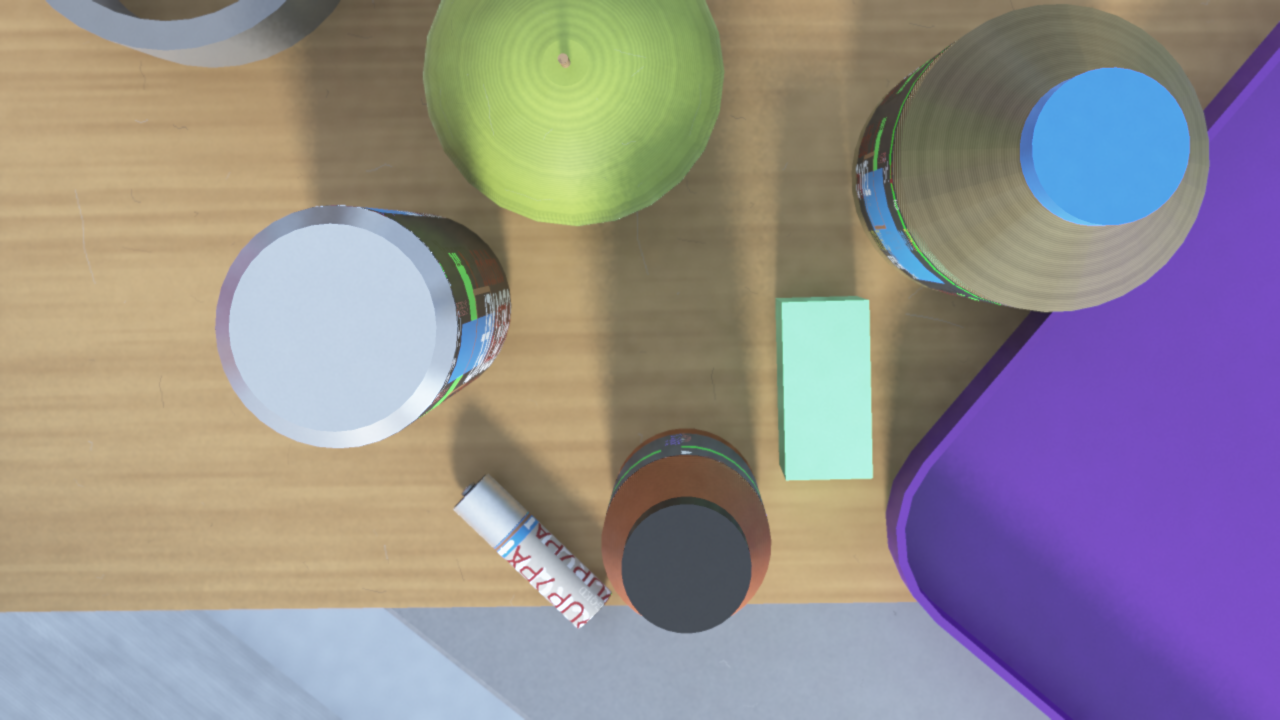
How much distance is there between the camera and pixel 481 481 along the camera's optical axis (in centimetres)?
52.0

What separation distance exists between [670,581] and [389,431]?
74 millimetres

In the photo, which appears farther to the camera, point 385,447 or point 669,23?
point 385,447

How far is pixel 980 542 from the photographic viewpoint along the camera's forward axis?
1.729 feet

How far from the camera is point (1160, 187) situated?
0.351 m

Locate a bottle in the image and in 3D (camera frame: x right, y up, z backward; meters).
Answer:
[686, 531], at (0.011, -0.039, -0.421)

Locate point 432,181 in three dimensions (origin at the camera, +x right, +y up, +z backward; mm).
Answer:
(-60, 51, -527)

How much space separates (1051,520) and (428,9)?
231 mm

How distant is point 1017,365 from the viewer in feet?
1.638

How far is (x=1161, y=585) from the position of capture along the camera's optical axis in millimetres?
527

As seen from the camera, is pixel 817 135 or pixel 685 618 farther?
pixel 817 135

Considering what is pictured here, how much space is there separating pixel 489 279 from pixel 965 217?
14.0 centimetres

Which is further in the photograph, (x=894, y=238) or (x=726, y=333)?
(x=726, y=333)

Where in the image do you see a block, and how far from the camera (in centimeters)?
(824, 387), 49.3 centimeters

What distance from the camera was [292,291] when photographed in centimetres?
39.5

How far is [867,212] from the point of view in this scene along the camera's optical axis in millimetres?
494

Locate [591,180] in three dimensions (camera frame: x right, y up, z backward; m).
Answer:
(-0.012, 0.045, -0.463)

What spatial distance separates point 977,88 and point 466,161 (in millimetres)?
144

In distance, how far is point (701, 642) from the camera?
53.4 centimetres
